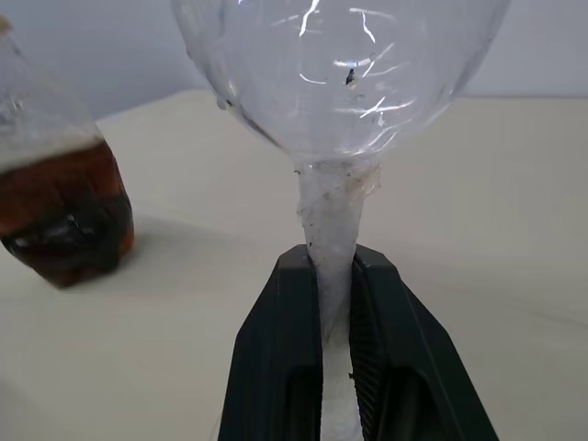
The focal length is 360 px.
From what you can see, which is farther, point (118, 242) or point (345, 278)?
point (118, 242)

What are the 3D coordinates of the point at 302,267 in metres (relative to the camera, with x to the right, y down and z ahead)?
(0.003, 0.010, 0.075)

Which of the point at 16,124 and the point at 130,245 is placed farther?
the point at 130,245

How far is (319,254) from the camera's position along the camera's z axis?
79 millimetres

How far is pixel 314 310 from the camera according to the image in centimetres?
6.5

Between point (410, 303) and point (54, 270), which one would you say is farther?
point (54, 270)

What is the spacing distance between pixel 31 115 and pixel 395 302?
8.28 inches

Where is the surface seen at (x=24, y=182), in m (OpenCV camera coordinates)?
(-0.143, -0.021, 0.195)

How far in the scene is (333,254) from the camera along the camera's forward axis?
7.9 cm

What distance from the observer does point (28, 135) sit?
190 millimetres

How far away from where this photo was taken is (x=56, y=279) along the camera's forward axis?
229 millimetres

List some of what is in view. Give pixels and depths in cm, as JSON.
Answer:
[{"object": "drink", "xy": [63, 208], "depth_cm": 21.0}]

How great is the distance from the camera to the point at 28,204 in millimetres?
200

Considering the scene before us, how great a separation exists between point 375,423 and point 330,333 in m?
0.021

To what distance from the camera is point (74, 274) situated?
0.232 metres

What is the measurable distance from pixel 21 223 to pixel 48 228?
1.3 cm

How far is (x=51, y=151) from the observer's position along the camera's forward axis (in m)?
0.198

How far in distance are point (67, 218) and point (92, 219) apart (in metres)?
0.013
